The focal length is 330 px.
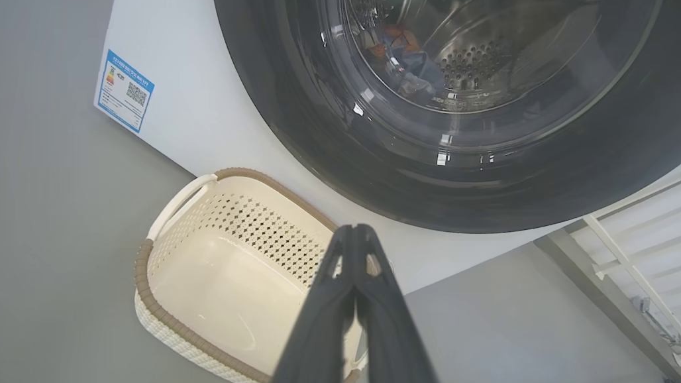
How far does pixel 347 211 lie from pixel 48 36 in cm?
55.3

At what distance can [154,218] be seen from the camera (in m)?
0.475

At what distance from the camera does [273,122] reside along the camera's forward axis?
368 millimetres

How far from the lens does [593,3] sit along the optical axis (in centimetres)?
24.9

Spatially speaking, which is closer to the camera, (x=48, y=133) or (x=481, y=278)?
(x=48, y=133)

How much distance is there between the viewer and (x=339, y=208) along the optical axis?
0.487 m

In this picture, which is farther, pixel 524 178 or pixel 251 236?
pixel 251 236

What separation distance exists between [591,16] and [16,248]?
62.3 cm

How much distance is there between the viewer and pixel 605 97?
0.274 meters

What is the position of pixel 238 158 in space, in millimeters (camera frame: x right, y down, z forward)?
(-146, -46, 472)

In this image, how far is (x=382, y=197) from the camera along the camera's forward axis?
38.7 centimetres

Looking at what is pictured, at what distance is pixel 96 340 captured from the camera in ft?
1.191

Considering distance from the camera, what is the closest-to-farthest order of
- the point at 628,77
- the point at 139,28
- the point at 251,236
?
the point at 628,77 → the point at 139,28 → the point at 251,236

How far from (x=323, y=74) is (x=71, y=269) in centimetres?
36.3

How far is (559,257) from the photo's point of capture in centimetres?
139.4

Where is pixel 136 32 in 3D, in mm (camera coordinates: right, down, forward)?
(-240, -187, 381)

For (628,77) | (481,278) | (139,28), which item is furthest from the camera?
(481,278)

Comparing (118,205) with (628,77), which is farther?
(118,205)

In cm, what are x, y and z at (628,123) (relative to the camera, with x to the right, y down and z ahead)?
(26.5, -6.2, 26.9)

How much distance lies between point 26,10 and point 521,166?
2.489ft

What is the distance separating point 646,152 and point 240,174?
453 millimetres

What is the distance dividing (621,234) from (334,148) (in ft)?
5.327

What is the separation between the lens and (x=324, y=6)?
31.9 centimetres
